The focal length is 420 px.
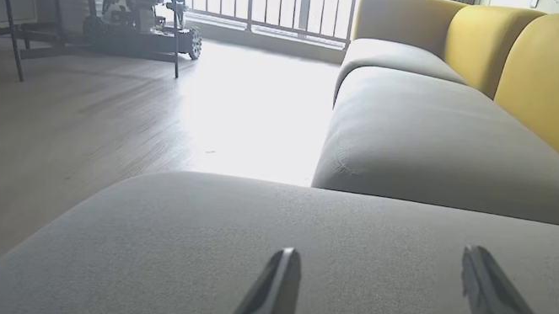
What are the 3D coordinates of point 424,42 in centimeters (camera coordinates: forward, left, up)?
(241.8, -86.0, 69.5)

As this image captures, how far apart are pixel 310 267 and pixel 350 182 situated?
343 mm

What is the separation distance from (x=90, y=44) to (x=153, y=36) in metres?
0.373

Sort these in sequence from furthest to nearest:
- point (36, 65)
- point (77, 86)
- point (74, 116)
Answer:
point (36, 65) > point (77, 86) > point (74, 116)

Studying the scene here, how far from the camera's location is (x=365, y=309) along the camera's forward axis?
29.8 cm

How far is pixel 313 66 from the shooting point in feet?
10.143

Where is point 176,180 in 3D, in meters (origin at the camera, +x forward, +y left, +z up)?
(0.530, 0.119, -0.030)

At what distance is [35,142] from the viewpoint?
147.0 cm

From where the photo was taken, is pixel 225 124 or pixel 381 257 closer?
pixel 381 257

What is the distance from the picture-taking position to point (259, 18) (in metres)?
3.703

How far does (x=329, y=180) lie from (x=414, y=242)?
322 mm

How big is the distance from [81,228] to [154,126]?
1311mm

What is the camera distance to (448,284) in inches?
12.76

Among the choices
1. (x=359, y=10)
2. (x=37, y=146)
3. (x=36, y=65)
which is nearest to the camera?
(x=37, y=146)

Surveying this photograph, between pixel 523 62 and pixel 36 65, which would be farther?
pixel 36 65

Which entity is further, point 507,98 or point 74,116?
point 74,116

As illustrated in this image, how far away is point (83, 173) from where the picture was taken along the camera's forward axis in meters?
1.304

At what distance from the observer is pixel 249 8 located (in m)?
3.688

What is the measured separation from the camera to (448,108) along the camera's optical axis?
100.9cm

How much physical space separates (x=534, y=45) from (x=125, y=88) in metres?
1.738

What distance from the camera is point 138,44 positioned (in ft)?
8.962

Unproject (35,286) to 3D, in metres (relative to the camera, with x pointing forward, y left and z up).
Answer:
(0.339, 0.177, -0.097)

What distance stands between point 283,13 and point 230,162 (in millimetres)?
2517
